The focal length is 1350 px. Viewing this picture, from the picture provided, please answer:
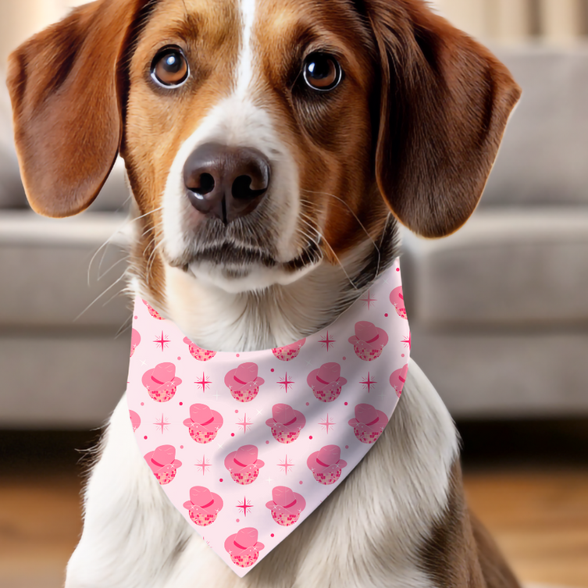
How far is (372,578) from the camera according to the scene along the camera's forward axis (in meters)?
0.99

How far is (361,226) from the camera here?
1080 mm

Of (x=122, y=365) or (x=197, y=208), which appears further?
(x=122, y=365)

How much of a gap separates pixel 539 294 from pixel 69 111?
200 centimetres

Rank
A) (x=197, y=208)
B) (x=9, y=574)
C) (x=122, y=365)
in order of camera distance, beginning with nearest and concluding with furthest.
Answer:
(x=197, y=208)
(x=9, y=574)
(x=122, y=365)

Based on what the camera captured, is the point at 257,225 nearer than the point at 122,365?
Yes

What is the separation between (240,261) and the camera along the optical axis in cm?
98

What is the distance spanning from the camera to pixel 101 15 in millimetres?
1103

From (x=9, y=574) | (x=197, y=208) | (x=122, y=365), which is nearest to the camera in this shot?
(x=197, y=208)

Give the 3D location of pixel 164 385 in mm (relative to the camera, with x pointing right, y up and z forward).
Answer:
(-103, -72, 1078)

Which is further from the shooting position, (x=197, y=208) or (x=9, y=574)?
(x=9, y=574)

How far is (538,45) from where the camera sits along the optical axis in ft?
12.3

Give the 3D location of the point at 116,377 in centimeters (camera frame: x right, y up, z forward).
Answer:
(-38, -18, 291)

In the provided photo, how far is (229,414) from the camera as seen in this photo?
1071 millimetres

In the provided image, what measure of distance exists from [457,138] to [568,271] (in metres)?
1.95

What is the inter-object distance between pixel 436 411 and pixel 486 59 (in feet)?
0.93

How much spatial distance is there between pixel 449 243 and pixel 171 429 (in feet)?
6.21

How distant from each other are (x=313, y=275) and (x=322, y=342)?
0.06 m

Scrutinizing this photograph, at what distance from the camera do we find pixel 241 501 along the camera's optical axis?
1.00 meters

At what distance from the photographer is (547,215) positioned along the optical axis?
127 inches

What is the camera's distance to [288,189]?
0.96 metres

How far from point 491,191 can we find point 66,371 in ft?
4.04

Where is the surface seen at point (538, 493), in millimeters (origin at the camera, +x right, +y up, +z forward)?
(532, -432, 3003)
